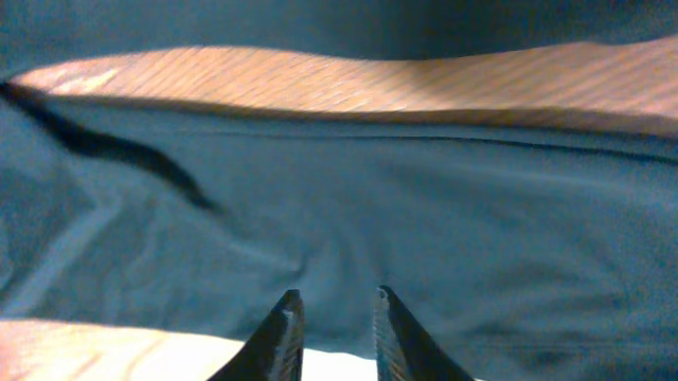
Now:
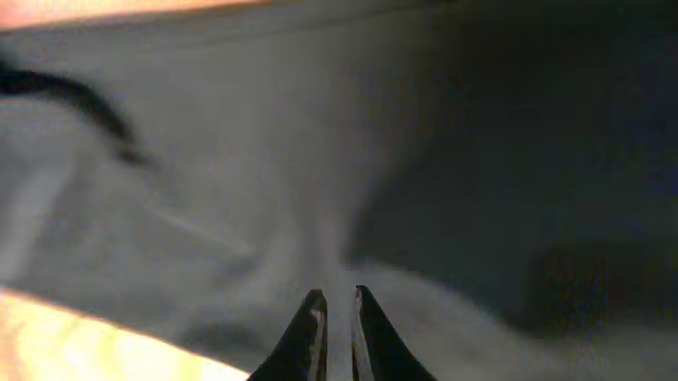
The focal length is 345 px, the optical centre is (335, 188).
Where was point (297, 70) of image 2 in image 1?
[288, 192]
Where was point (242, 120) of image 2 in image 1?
[253, 216]
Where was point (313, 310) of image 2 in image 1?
on the gripper
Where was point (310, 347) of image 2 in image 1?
on the gripper
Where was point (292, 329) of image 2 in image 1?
on the gripper
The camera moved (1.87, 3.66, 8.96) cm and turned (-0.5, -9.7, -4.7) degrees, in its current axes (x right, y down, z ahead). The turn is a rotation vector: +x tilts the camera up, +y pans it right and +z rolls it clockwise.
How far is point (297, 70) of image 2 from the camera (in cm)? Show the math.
Match in image 1: (288, 192)
Lens distortion: small
Corrected for the turn = (288, 192) rotated by (0.5, 9.7, 4.7) degrees = (347, 188)
Shift in y = 188 − 70 = 118 px
Pixels from centre = 188 − 188 = 0 px
Depth = (focal length × move down − pixels from centre × move ahead) ÷ shift = (345 × 3.66 − 0 × 8.96) ÷ 118 = (1262.7 − 0) ÷ 118 = 1262.7 ÷ 118 = 10.7 cm
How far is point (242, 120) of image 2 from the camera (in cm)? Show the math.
Match in image 1: (253, 216)
Lens distortion: small
Corrected for the turn = (253, 216) rotated by (0.5, 9.7, 4.7) degrees = (311, 208)
Shift in y = 208 − 120 = 88 px
Pixels from centre = 208 − 188 = 20 px
Depth = (focal length × move down − pixels from centre × move ahead) ÷ shift = (345 × 3.66 − 20 × 8.96) ÷ 88 = (1262.7 − 179.2) ÷ 88 = 1083.5 ÷ 88 = 12.3 cm
